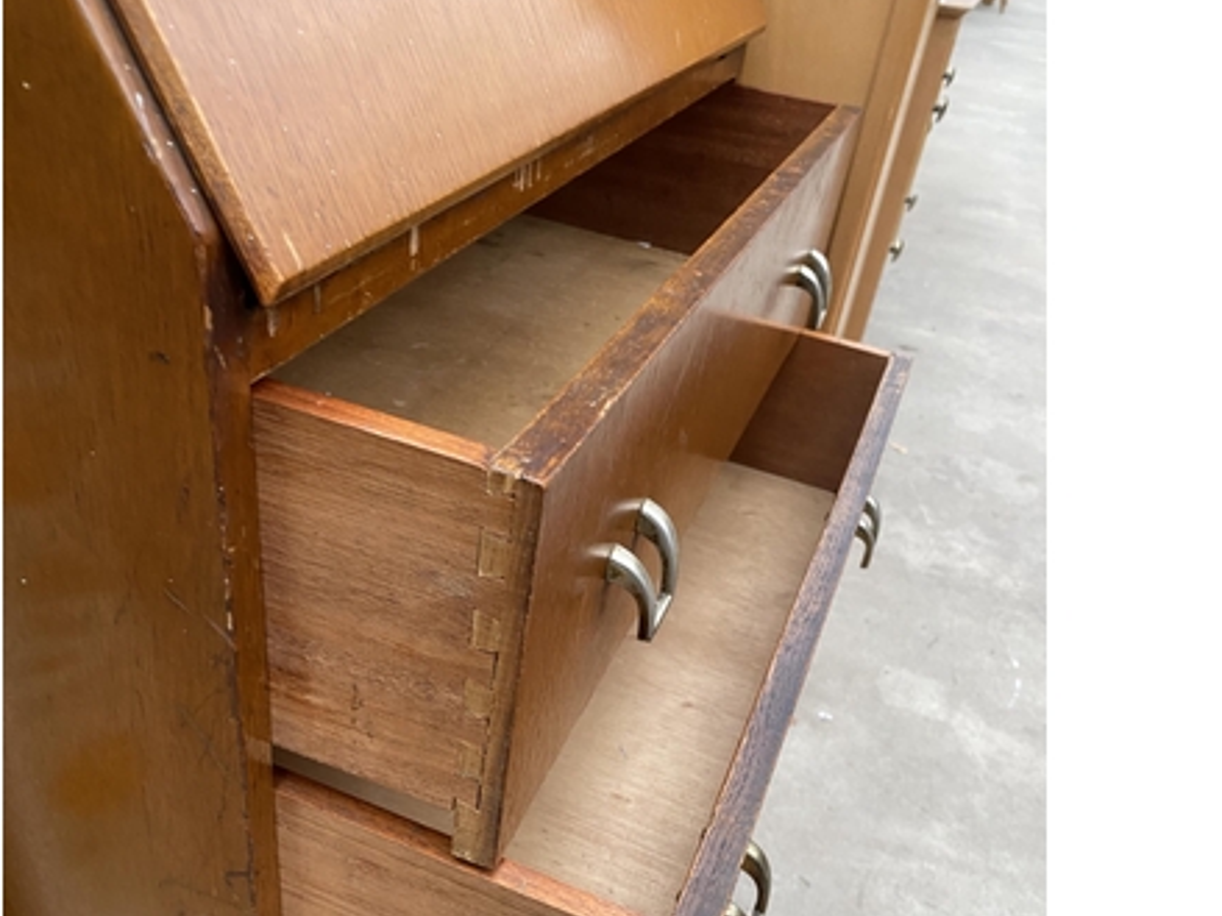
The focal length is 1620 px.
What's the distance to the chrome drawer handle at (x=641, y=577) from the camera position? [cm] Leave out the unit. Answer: 79.9
